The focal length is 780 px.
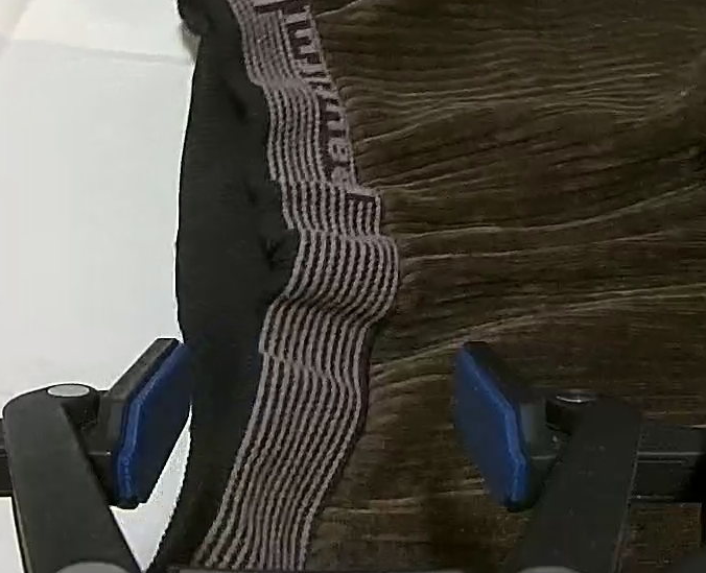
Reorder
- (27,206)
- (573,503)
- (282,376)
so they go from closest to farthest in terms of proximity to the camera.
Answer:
(573,503) < (282,376) < (27,206)

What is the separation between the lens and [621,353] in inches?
10.01

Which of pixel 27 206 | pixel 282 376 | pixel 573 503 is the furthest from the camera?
pixel 27 206

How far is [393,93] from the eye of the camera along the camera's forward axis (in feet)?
1.01

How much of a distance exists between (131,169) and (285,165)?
0.228 ft

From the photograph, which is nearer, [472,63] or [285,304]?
[285,304]

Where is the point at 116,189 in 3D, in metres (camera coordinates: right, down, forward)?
(-0.093, -0.037, 0.296)

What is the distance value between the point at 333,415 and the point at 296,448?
0.052 feet

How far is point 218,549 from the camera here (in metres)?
0.21

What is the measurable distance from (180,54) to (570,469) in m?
0.29

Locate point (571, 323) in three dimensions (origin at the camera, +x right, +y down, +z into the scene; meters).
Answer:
(0.074, 0.014, 0.257)

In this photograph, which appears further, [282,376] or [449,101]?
[449,101]

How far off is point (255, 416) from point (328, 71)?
0.15 metres

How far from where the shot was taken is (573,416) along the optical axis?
104mm

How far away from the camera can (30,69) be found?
1.069 ft

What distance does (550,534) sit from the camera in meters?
0.07

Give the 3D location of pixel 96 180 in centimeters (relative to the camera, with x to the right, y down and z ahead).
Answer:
(-10.2, -4.1, 29.8)

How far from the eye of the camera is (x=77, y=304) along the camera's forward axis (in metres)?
0.27

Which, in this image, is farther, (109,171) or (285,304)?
(109,171)

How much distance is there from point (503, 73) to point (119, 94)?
165 mm

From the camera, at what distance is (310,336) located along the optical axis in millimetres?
245

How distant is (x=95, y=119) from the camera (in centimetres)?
31.2

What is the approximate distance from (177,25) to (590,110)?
0.19 m
